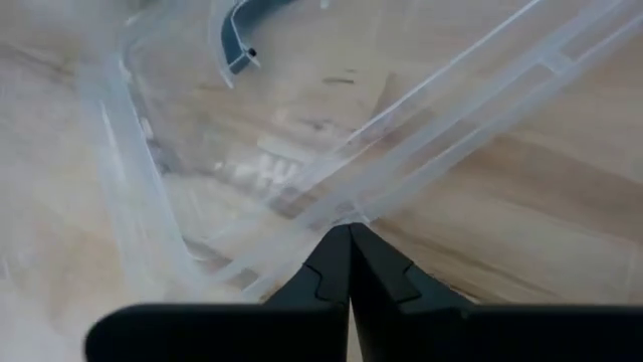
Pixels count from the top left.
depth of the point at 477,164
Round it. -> about 5 inches
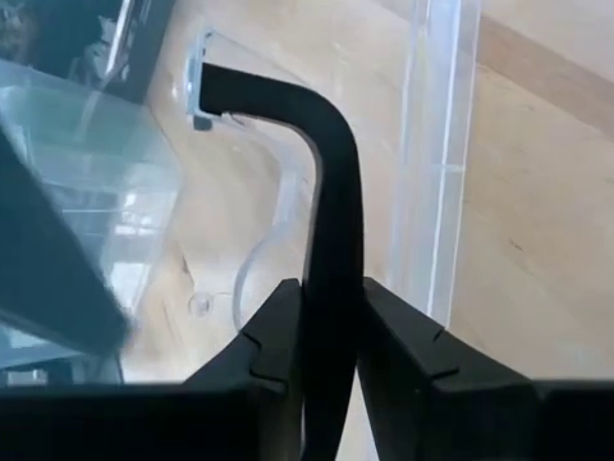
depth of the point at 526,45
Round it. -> about 5 inches
